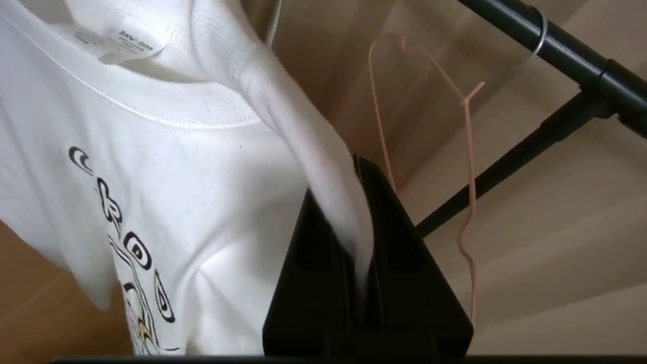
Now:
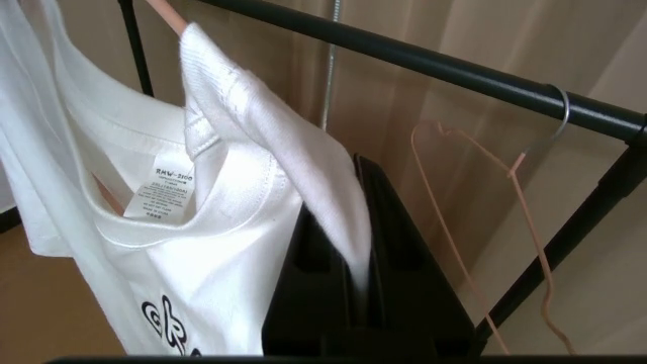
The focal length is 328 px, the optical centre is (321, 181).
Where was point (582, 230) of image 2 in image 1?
[513, 166]
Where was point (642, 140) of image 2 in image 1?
[598, 86]
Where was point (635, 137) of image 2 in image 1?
[592, 81]
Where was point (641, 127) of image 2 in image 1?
[600, 73]
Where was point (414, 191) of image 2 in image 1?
[361, 108]
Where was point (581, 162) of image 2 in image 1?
[523, 104]
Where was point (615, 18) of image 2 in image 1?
out of view
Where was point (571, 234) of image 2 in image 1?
[502, 168]
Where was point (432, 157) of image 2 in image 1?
[386, 74]
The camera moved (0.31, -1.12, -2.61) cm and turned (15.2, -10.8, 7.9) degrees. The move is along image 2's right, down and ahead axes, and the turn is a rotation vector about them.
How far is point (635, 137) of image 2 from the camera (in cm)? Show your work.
Same point in image 1: (592, 81)
Lens distortion: small
Without the rotation = (592, 81) rotated by (-15.2, 10.8, -7.9) degrees = (678, 116)
Shift in x = 678 - 635 = 43 px
Pixels from centre = 678 - 321 = 357 px
Depth = (focal length × move right - pixels from centre × move ahead) / shift = (328 × 0.31 - 357 × (-2.61)) / 43 = (101.68 - (-931.77)) / 43 = 1033.45 / 43 = 24.0 cm
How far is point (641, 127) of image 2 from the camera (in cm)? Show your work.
Same point in image 1: (600, 73)
Lens distortion: small
Without the rotation = (600, 73) rotated by (-15.2, 10.8, -7.9) degrees = (685, 106)
Shift in x = 685 - 641 = 44 px
Pixels from centre = 685 - 321 = 364 px
Depth = (focal length × move right - pixels from centre × move ahead) / shift = (328 × 0.31 - 364 × (-2.61)) / 44 = (101.68 - (-950.04)) / 44 = 1051.72 / 44 = 23.9 cm
